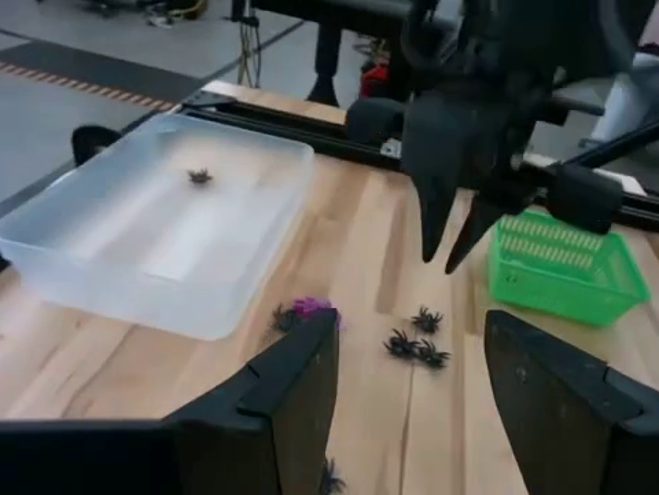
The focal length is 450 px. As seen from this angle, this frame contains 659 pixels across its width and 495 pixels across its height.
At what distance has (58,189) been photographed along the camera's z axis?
15.67 inches

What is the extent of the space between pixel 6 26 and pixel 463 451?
4060mm

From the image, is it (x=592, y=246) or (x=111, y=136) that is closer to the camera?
(x=592, y=246)

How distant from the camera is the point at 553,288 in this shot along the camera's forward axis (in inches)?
16.00

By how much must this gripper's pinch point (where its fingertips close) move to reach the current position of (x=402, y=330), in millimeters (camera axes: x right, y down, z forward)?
(46, 55, 288)

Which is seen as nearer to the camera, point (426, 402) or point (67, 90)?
point (426, 402)

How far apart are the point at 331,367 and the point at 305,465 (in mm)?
21

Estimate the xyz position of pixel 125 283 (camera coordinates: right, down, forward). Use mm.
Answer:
(-148, 27, 340)

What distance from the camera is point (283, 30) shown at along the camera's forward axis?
377.8 centimetres

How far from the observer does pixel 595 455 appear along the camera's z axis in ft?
0.194

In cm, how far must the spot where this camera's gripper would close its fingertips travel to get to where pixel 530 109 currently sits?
19.0

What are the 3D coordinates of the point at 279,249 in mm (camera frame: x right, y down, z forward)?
(-50, 2, 466)

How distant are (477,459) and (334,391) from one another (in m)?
0.264

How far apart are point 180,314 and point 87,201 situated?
0.171 m

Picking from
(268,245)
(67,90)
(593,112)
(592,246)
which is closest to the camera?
(268,245)

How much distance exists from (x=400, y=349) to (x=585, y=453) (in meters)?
0.320

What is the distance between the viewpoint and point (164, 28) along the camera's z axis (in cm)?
368.1

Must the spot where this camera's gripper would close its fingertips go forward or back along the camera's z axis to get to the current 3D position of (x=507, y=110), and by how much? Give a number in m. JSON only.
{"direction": "forward", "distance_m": 0.117}

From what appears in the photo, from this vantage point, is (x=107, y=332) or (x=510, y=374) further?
(x=107, y=332)

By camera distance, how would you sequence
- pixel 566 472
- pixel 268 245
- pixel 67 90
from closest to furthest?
pixel 566 472 → pixel 268 245 → pixel 67 90

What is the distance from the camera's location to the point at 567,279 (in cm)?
39.5

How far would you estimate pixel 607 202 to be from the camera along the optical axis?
0.761ft

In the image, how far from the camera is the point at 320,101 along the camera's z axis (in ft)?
9.119

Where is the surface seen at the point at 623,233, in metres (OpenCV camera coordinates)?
(0.408, -0.020, 0.577)

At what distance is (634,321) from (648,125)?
259 millimetres

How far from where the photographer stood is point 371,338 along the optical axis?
385 millimetres

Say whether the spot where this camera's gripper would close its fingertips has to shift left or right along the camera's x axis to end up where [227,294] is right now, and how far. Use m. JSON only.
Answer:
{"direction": "left", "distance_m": 0.096}
